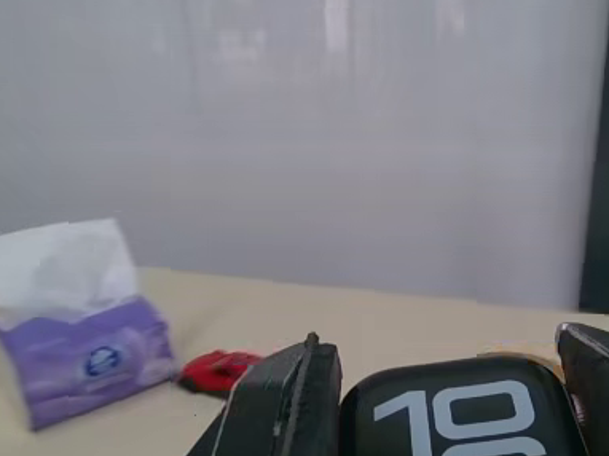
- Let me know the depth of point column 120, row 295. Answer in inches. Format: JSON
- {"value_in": 21.5}
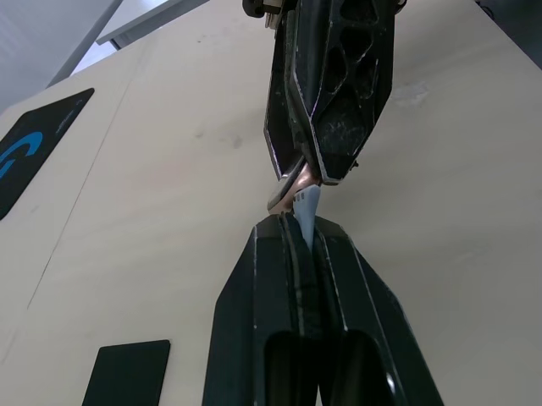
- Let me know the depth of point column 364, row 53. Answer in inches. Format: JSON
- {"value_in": 3.5}
